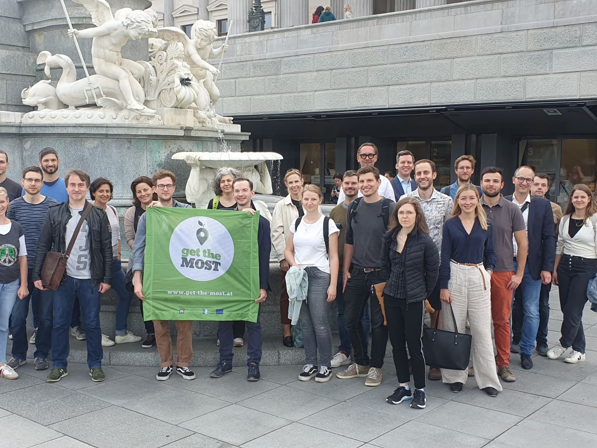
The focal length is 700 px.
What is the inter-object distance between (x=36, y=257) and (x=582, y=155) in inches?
577

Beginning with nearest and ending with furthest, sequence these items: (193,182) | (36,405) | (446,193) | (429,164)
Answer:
(36,405), (429,164), (446,193), (193,182)

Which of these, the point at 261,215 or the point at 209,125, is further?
the point at 209,125

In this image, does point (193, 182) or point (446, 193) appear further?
point (193, 182)

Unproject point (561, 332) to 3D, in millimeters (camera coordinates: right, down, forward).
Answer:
(2663, 1099, 7165)

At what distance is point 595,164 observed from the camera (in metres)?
17.1

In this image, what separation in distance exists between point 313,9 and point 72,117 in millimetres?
22573

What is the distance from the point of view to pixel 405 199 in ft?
18.2

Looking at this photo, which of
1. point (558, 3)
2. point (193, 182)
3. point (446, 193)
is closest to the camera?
point (446, 193)

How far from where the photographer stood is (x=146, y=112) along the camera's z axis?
9779 mm

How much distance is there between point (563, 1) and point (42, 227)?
43.5 ft

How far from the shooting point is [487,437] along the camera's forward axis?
4954 millimetres

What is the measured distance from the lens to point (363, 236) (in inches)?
237

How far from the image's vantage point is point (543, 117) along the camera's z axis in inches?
643

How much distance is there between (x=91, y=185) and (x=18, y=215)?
0.73 m

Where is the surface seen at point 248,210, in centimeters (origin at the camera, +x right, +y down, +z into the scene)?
(-45, -12, 621)

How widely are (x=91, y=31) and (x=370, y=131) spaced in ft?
37.9

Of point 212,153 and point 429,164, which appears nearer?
point 429,164

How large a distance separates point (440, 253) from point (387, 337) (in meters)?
0.84

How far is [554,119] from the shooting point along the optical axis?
1630cm

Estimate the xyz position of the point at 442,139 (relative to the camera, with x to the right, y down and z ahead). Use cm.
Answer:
(402, -236, 1974)

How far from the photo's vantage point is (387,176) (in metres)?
8.28

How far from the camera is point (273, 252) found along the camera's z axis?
8.10 m
